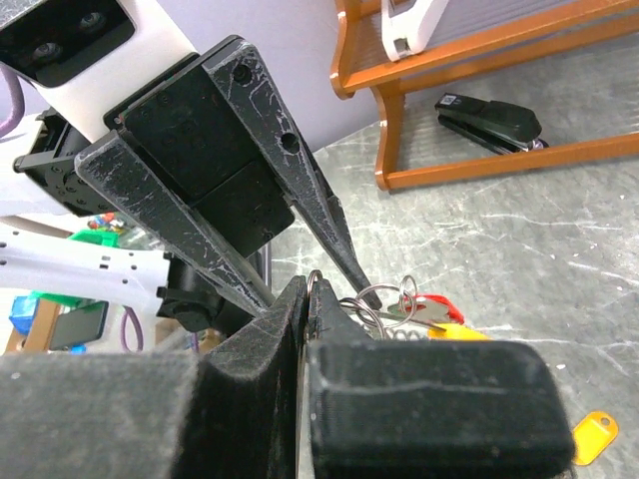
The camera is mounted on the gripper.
How far is the spot at 156,274 from where the picture was taken? I need it in metres. Just the number.

0.443

How far is the spot at 443,122 from where the picture was taken? I need it in metres. Just the number.

0.528

How far is the spot at 57,327 from where the picture was taken? I need it in metres. Just the number.

0.820

How far is the spot at 579,384 from where the picture was taken? I need it in metres. Just the number.

0.340

How far is the spot at 114,226 from where the picture was taken? I need it in metres. Just the number.

0.807

